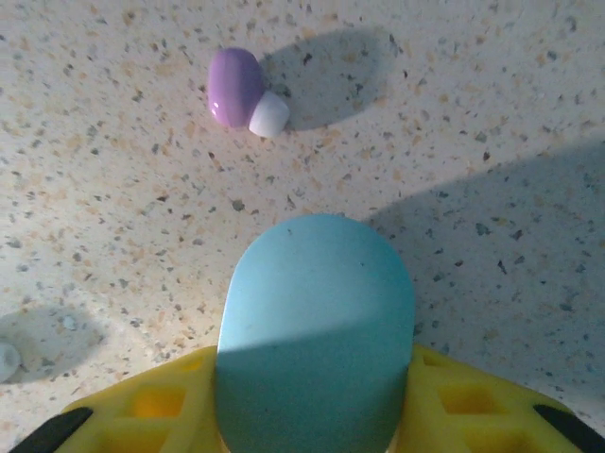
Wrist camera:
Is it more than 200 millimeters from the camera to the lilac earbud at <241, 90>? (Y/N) N
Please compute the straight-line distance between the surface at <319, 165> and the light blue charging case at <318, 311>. 49 millimeters
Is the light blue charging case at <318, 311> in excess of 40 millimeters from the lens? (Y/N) Y
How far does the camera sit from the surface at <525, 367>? 103 millimeters
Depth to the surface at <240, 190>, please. 109 millimeters
